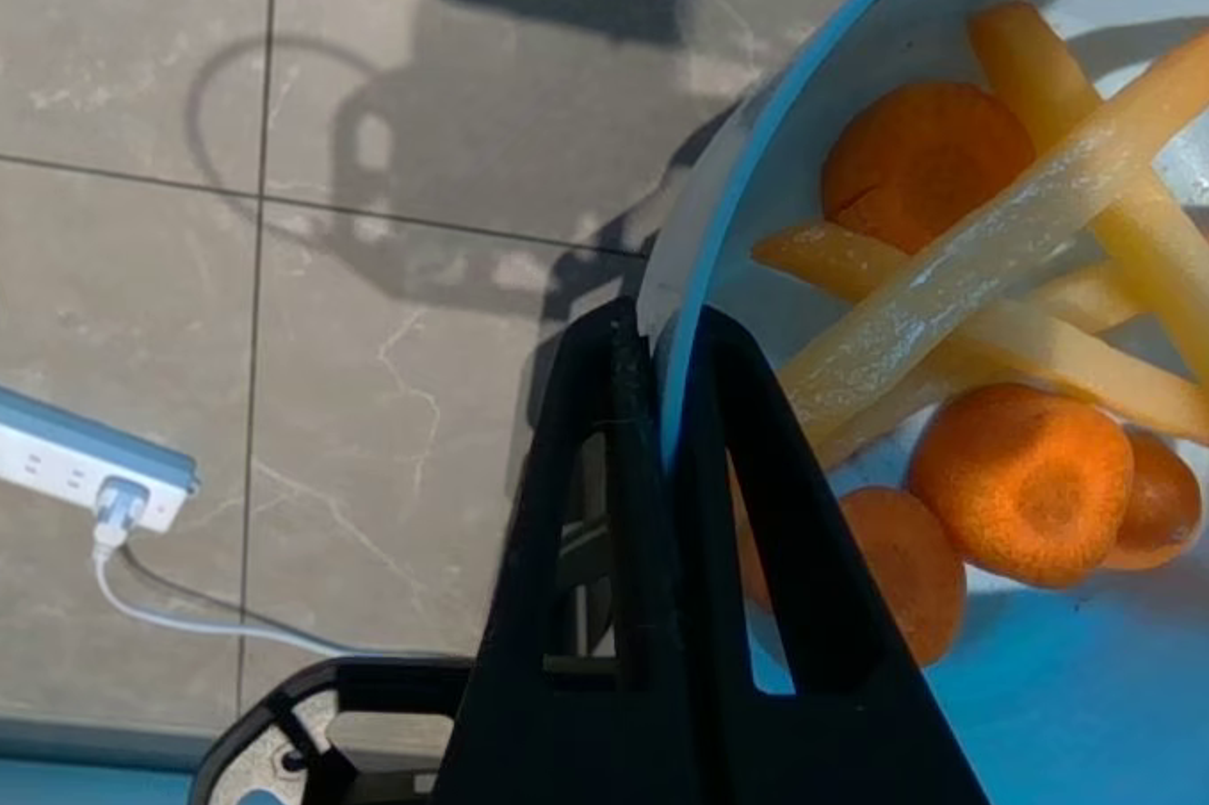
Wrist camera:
1. Which thirds line would the white power strip have to cross the centre of the frame to reach: right or left?
right
2. After a vertical flip (top swapped with bottom), which half of the image would the white power strip be in, left or right?
left
